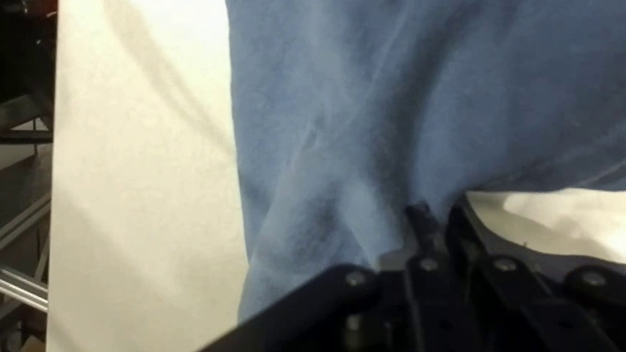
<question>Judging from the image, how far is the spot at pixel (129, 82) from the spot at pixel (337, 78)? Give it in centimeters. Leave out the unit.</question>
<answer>13.6</answer>
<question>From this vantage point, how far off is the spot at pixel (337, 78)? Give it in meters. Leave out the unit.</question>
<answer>0.194</answer>
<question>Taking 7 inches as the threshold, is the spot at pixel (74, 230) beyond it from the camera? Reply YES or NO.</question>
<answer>YES.</answer>
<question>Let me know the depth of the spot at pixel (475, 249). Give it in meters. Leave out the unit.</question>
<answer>0.135</answer>
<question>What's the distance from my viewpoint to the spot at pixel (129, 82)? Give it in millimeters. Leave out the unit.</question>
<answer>280</answer>
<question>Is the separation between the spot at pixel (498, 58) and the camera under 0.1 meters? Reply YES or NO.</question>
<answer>NO.</answer>
